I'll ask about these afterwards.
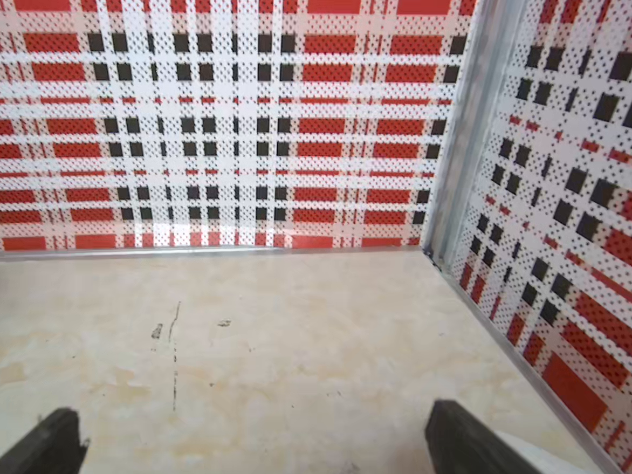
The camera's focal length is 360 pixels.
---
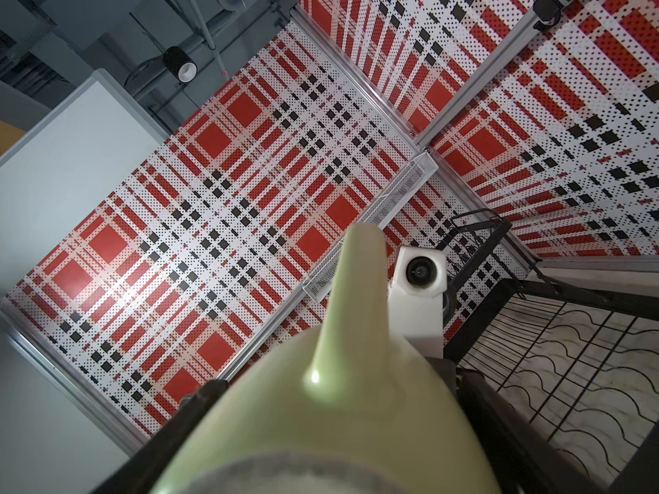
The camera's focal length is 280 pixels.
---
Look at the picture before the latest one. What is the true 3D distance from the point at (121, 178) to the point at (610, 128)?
59 centimeters
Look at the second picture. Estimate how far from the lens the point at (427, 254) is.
19 centimeters
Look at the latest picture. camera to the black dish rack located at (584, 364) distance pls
44 centimeters
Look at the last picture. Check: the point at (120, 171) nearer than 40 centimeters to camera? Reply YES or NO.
NO
